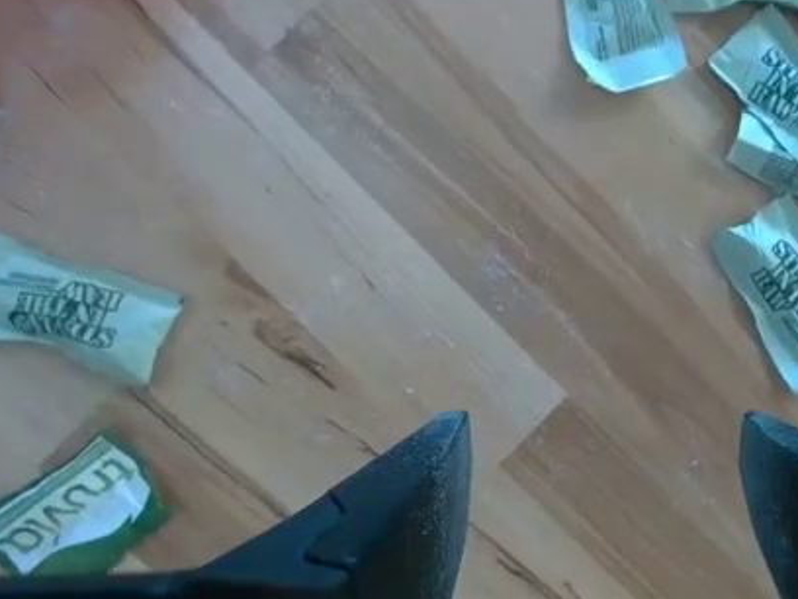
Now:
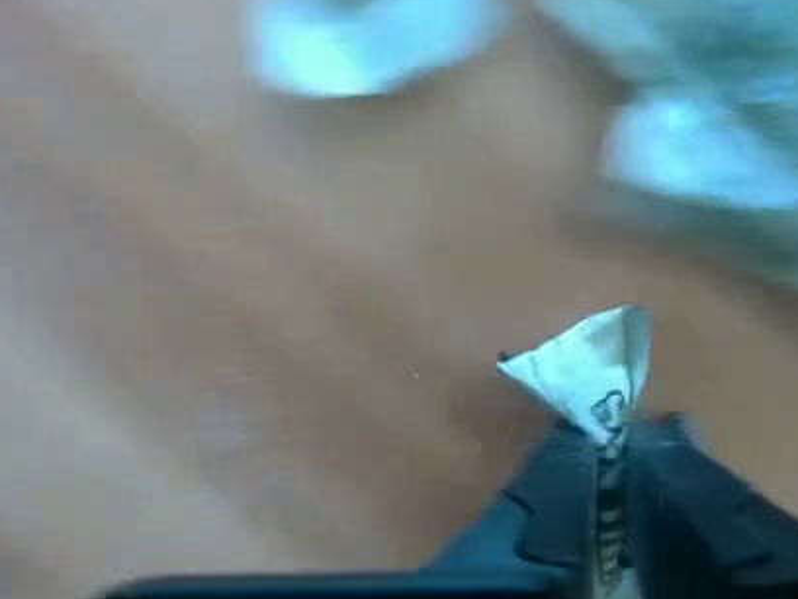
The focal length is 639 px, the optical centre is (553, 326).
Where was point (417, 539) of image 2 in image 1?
[599, 334]
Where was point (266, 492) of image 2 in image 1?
[512, 303]
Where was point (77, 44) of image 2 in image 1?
[453, 44]
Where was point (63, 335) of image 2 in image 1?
[400, 199]
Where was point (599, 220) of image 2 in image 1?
[713, 164]
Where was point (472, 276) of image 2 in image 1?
[649, 186]
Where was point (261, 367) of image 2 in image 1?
[524, 226]
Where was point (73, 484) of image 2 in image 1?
[381, 295]
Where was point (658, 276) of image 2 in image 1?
[738, 194]
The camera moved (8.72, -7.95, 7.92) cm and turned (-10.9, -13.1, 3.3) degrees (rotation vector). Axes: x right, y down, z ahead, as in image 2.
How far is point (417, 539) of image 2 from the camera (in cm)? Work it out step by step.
Match in image 1: (599, 334)
Lens distortion: small
With the camera's turn undone = (599, 334) rotated by (10.9, 13.1, -3.3) degrees = (750, 201)
Parallax in y = 201 - 539 = -338 px
Pixels from centre = 201 - 326 = -125 px
Depth = (focal length * move down - pixels from centre * move ahead) / parallax = (639 * (-7.95) - (-125) * 7.92) / (-338) = (-5080.05 - (-990)) / (-338) = -4090.05 / (-338) = 12.1 cm
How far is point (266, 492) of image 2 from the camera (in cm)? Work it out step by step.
Match in image 1: (512, 303)
Lens distortion: small
With the camera's turn undone = (512, 303) rotated by (10.9, 13.1, -3.3) degrees = (655, 176)
Parallax in x = 655 - 266 = 389 px
Pixels from centre = 655 - 553 = 102 px
Depth = (focal length * move right - pixels from centre * move ahead) / parallax = (639 * 8.72 - 102 * 7.92) / 389 = (5572.08 - 807.84) / 389 = 4764.24 / 389 = 12.2 cm
